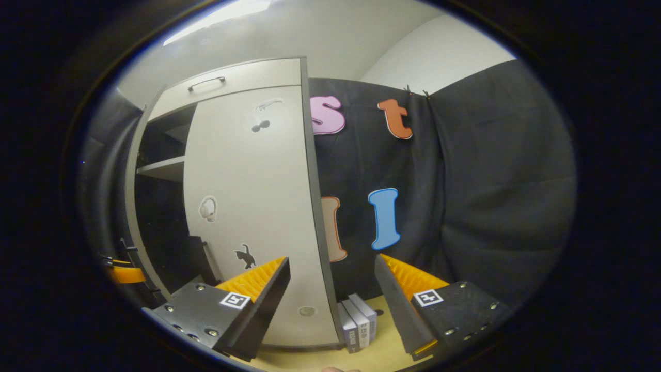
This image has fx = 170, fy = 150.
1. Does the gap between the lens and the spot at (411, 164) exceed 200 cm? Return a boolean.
false
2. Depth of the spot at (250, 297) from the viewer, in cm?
7 cm
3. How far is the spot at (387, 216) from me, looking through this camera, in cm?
65 cm
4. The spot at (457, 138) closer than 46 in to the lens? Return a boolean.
true
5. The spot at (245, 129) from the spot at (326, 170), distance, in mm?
392 mm
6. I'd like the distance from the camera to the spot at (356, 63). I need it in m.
1.80 m
